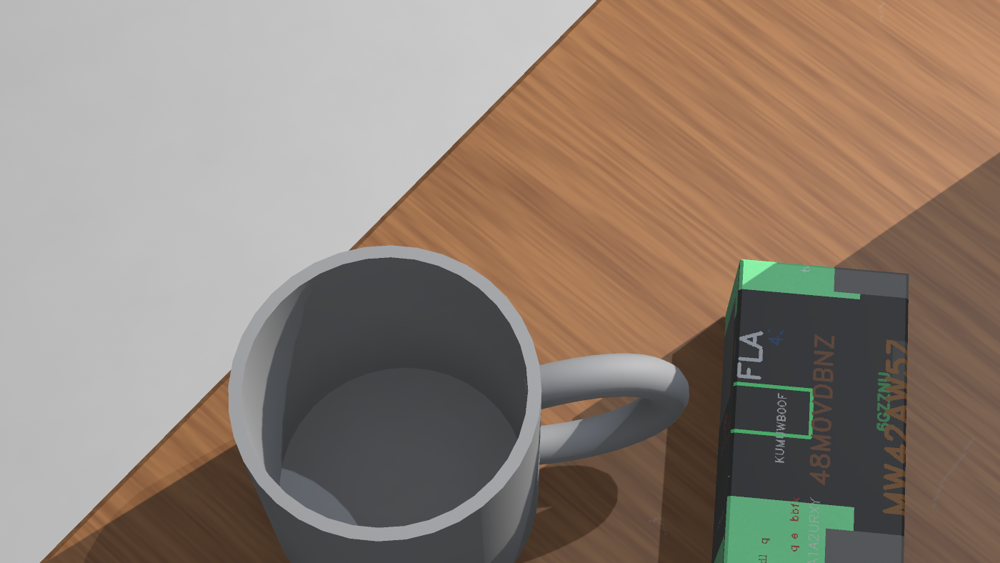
[request] how far away is the point at (806, 281) from the camera in this shot
[reply] 47.2 centimetres.
[request] At what distance from the camera does the mug at (416, 411) appear?
[reply] Approximately 49.5 centimetres.
[request] I'd like the distance from the camera to the point at (156, 169).
[reply] Somewhere near 152.8 centimetres.
[request] Find the distance between the point at (591, 158) and the camera.
[reply] I'd say 52.8 centimetres.
[request] What distance separates the point at (816, 366) from the camera?
[reply] Roughly 46.3 centimetres.
[request] How far does the camera sit from the point at (616, 448)?
[reply] It's roughly 47.2 centimetres from the lens.
